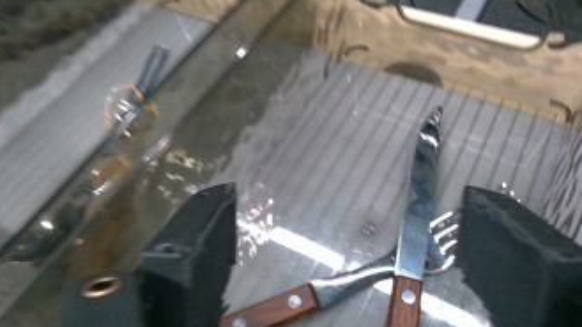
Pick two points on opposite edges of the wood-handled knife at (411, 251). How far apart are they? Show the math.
True size ≈ 1.3 cm
Edge pixels: (397, 249), (425, 253)
Size in pixels = sqrt((425 - 397)^2 + (253 - 249)^2) = 28 px
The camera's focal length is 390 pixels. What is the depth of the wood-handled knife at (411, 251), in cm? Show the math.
Distance from the camera = focal length * true size / size in pixels = 390 * 1.3 / 28 = 18.1 cm
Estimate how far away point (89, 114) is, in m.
0.27
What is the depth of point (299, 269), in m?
0.20
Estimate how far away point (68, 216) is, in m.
0.14
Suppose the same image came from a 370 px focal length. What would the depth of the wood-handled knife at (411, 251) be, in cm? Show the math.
Distance from the camera = focal length * true size / size in pixels = 370 * 1.3 / 28 = 17.2 cm
